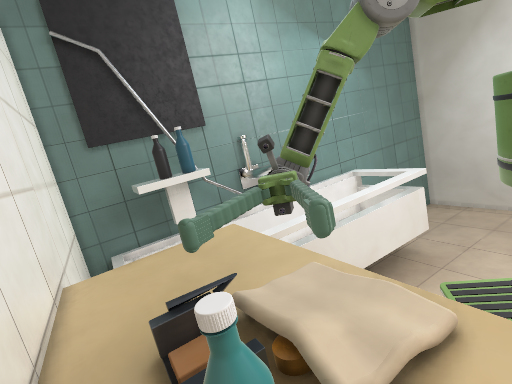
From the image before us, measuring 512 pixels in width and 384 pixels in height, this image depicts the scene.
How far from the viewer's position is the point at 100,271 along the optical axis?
1.701 metres

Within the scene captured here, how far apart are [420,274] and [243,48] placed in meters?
2.061

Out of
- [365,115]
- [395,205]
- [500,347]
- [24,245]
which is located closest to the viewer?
[500,347]

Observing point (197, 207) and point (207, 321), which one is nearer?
point (207, 321)

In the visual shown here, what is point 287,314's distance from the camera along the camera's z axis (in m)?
0.416

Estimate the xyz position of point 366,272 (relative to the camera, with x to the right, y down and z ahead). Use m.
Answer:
(0.229, 0.167, 0.596)

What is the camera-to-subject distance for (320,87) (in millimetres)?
575

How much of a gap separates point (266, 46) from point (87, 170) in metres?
1.524

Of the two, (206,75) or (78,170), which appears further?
(206,75)

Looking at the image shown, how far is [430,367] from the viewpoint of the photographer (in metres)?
0.355

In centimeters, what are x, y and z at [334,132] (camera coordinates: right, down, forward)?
(69.9, -53.0, 255.9)

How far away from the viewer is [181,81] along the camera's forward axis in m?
1.853

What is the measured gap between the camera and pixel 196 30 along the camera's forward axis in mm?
1906

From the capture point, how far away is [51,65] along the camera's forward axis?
5.033 ft

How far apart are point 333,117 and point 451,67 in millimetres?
1350

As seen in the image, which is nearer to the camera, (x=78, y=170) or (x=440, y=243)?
(x=78, y=170)

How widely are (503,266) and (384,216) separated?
85.5cm

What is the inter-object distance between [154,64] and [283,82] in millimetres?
980

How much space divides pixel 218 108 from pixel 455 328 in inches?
73.40

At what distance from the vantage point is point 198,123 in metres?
1.923

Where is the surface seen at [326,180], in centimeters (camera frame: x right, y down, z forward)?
(61.4, -10.0, 250.5)

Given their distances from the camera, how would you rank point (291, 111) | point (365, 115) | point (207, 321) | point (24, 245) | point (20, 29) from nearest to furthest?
point (207, 321), point (24, 245), point (20, 29), point (291, 111), point (365, 115)

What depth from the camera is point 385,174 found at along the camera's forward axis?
2.334 meters
